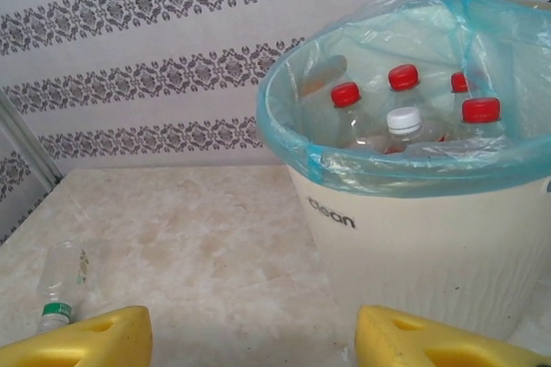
Suppose a toy car drives from the thin turquoise bag at (370, 168) straight to the photo's left side. Does it have to cross the middle of the photo?
Answer:
yes
Which way should a virtual pan shift the view, left or right, so that the thin turquoise bag at (370, 168) drifts toward the centre?
Answer:
right
